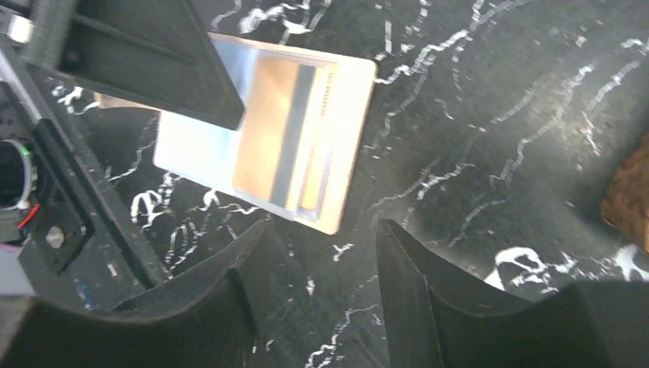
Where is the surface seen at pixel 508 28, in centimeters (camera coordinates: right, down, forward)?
(9.2, -7.7, 20.0)

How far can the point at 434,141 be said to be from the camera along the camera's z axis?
0.221 metres

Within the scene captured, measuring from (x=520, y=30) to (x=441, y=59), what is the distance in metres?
0.040

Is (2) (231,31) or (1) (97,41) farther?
(2) (231,31)

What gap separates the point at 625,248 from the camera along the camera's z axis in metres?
0.185

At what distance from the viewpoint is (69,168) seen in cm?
36.9

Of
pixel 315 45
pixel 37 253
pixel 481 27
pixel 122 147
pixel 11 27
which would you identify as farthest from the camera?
pixel 37 253

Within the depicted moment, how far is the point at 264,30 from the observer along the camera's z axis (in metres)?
0.266

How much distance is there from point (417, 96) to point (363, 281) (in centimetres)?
11.1

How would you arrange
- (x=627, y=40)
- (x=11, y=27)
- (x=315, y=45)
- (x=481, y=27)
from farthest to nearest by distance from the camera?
1. (x=315, y=45)
2. (x=481, y=27)
3. (x=627, y=40)
4. (x=11, y=27)

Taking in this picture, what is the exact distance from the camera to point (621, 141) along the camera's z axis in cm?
18.3

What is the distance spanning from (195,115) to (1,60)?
0.361 m

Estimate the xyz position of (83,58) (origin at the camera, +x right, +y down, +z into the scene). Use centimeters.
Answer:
(-9.3, -4.8, 15.7)

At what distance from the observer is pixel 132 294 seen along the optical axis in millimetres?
341

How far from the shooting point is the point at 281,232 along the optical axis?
27.0 centimetres

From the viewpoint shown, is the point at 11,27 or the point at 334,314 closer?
the point at 11,27

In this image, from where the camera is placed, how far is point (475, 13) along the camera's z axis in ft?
0.678

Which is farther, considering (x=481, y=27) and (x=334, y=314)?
(x=334, y=314)

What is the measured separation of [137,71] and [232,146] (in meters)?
0.107

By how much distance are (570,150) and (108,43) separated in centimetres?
20.8

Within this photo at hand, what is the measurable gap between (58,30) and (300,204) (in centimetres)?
14.7

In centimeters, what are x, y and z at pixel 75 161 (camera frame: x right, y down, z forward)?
(-22.3, -2.0, 36.5)

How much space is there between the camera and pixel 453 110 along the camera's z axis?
0.215 m
